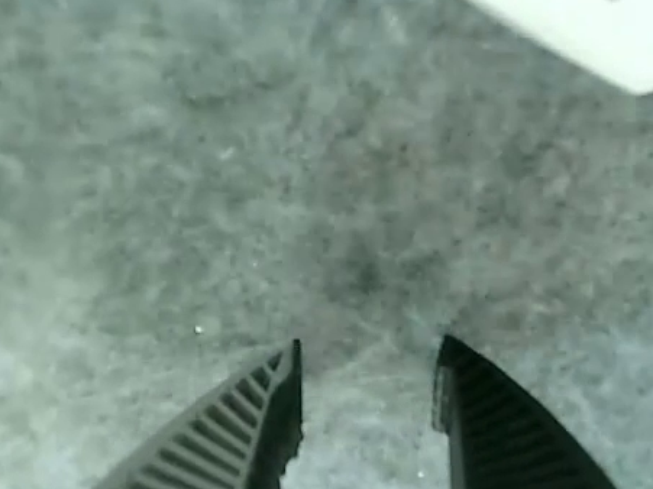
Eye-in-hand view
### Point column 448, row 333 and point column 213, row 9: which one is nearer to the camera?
point column 213, row 9

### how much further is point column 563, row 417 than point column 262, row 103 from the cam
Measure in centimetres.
3.1 cm

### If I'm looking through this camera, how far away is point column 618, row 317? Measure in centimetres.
12.2 cm

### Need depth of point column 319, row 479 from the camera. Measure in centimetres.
13.6 cm

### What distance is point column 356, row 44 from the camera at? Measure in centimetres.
9.8 cm

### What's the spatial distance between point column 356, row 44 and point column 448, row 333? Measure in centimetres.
5.5 cm

